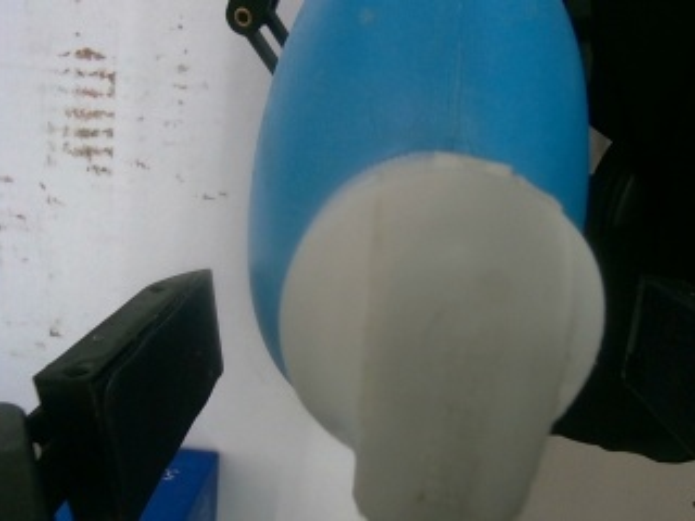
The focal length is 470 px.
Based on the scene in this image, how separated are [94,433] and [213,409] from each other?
1.075 ft

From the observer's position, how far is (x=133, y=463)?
7.0 cm

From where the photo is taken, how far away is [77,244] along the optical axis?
352mm

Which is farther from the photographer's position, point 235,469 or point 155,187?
point 235,469

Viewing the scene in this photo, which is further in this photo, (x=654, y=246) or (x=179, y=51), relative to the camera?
(x=654, y=246)

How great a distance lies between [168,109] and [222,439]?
250 millimetres

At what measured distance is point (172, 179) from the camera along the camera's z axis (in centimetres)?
33.4

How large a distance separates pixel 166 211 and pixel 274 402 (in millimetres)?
162

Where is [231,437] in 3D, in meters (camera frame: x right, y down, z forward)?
(-0.091, 0.139, 0.375)

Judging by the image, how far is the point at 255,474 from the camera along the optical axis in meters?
0.381

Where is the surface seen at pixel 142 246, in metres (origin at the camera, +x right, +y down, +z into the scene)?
(-0.146, -0.010, 0.346)

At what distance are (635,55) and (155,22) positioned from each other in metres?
0.403

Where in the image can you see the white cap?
[435, 348]

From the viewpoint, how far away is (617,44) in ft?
1.373

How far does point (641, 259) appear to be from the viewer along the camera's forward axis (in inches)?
18.01

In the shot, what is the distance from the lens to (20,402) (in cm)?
38.8

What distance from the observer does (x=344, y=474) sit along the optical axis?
37.1cm

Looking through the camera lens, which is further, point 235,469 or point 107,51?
point 235,469
